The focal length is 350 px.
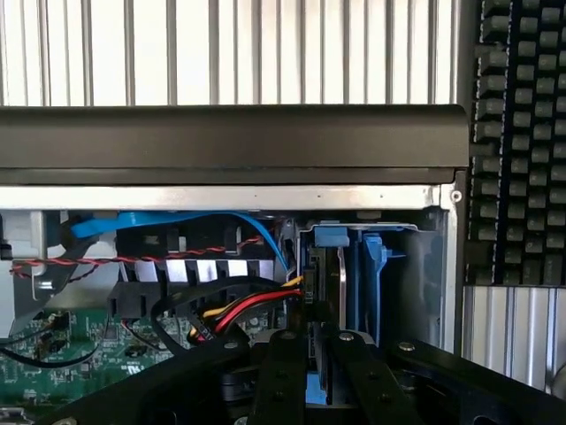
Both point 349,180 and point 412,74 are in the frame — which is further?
point 412,74

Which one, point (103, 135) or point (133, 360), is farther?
point (133, 360)

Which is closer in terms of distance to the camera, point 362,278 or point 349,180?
point 349,180

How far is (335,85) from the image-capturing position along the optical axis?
0.326 m

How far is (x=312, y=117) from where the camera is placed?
6.15 inches

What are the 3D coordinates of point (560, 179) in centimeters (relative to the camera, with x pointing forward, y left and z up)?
(29.4, -23.7, 3.2)

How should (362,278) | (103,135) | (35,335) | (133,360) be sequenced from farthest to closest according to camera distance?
(133,360), (35,335), (362,278), (103,135)

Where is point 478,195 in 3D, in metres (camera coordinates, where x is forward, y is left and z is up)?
(0.296, -0.168, 0.018)

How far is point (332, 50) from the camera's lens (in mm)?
325

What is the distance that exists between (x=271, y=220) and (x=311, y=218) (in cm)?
3.6

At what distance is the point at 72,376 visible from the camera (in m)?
0.320

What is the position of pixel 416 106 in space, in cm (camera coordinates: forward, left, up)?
(16.0, -6.2, 5.1)

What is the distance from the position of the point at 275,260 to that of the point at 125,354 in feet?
0.618

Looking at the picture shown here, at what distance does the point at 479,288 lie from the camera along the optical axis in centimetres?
33.4

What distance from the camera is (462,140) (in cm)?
15.5

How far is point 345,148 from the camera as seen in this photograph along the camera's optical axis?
15.4 cm

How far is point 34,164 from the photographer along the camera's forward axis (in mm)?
156

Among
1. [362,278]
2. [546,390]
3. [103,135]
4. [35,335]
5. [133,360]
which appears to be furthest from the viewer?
[546,390]

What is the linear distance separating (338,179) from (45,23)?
342 mm

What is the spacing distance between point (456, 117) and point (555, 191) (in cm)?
20.8

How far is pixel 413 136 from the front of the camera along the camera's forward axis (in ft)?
0.507

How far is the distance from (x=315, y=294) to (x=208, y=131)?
95mm

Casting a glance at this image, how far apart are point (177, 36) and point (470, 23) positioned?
27.0 cm
